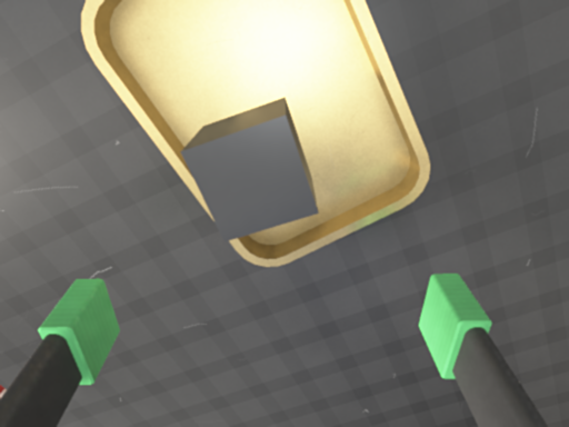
Are the camera and the cube located at (252, 170) separated by more than 40 millimetres? Yes or no?
Yes.
Are the camera and the tray located at (259, 65) separated by more than 50 millimetres? Yes or no?
Yes.
Are the camera and the surface at (258, 82) separated by more than 240 millimetres? Yes or no?
No.
